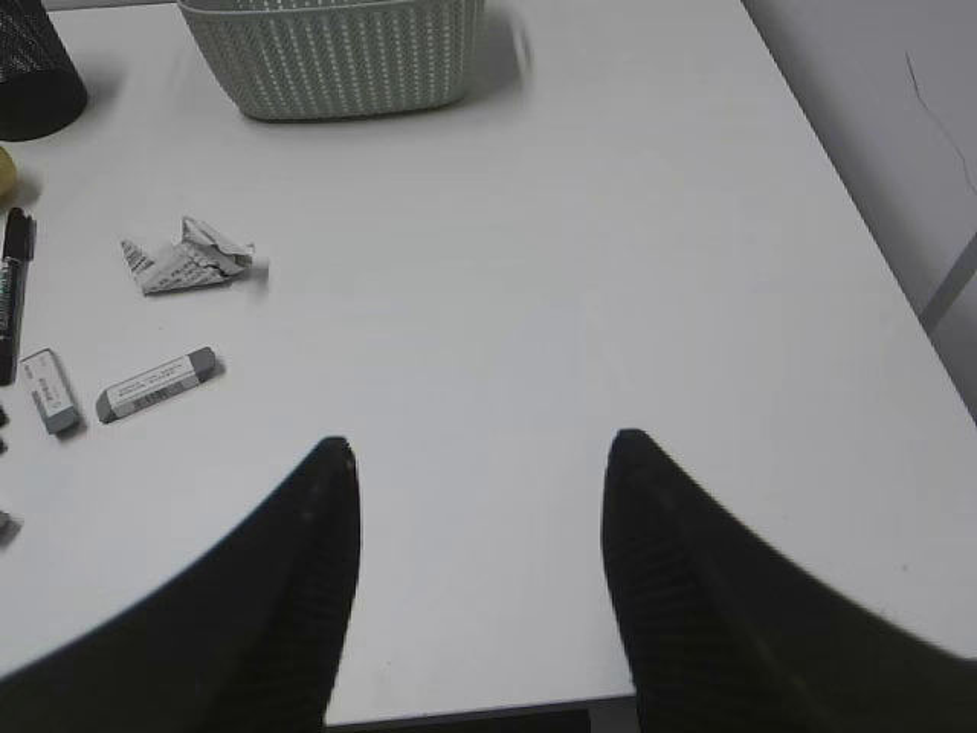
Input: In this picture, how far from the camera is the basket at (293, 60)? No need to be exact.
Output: 489 mm
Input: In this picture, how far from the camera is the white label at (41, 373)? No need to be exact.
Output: 394 mm
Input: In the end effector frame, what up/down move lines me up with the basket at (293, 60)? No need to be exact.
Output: 35 mm up
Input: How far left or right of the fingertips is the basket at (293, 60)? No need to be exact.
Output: 116 mm to the left
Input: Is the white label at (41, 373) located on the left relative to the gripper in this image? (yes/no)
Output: yes
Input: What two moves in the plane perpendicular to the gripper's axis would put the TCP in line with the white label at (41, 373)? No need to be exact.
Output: 226 mm to the left, 107 mm down
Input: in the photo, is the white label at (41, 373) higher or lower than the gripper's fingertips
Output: higher
